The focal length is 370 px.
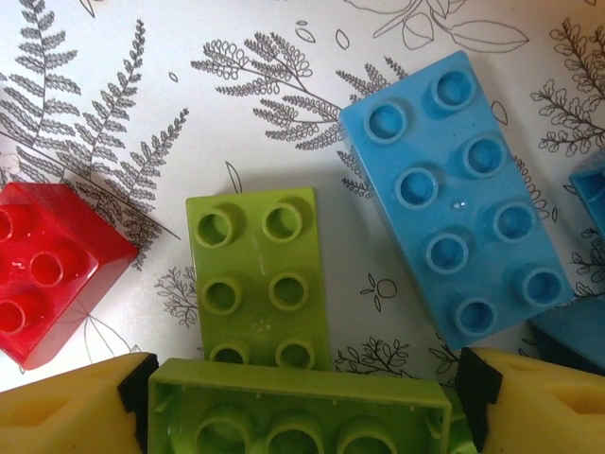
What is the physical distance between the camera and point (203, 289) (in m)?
0.086

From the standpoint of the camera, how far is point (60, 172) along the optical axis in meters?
0.110

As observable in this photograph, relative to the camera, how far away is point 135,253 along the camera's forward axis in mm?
110

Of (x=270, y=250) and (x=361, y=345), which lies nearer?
(x=270, y=250)

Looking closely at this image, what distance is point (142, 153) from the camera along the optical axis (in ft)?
0.355

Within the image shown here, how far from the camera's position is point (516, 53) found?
3.90 inches

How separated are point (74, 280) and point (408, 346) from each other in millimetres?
93

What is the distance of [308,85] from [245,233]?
4.7 centimetres

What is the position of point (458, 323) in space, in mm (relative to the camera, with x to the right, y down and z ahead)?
(35, 22, 83)

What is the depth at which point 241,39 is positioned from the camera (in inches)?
4.08

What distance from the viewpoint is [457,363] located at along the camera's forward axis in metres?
0.107

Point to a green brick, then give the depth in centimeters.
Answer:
(297,416), 8.0 centimeters

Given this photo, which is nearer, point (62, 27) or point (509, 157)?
point (509, 157)

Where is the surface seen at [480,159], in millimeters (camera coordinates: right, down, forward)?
(40, -15, 83)

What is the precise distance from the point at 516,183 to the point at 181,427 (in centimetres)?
9.5

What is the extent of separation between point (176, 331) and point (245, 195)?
0.053 meters

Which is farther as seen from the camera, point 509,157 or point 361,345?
point 361,345

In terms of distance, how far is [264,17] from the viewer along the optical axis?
0.337 ft
